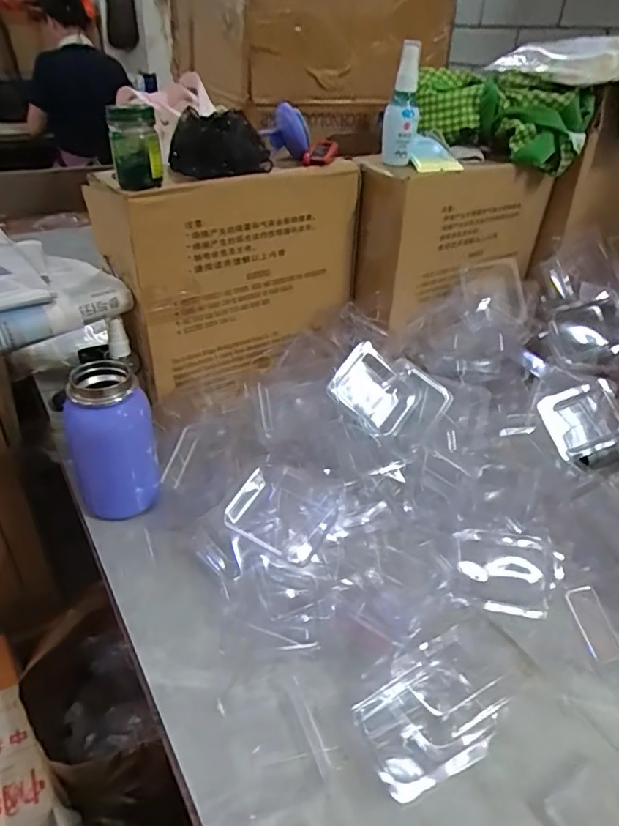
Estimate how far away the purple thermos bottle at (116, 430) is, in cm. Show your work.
Opposite edges: (97, 361), (120, 520)
Physical span ~ 15.2 cm
Span in the image = sqrt((120 - 97)**2 + (520 - 361)**2) = 161 px
Focal length ~ 540 px
Distance from the camera = focal length * physical span / span in the image = 540 * 15.2 / 161 = 51.0 cm
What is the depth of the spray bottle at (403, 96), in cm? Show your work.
Opposite edges: (413, 39), (393, 167)
Physical span ~ 14.6 cm
Span in the image = sqrt((413 - 393)**2 + (167 - 39)**2) = 130 px
Distance from the camera = focal length * physical span / span in the image = 540 * 14.6 / 130 = 60.6 cm
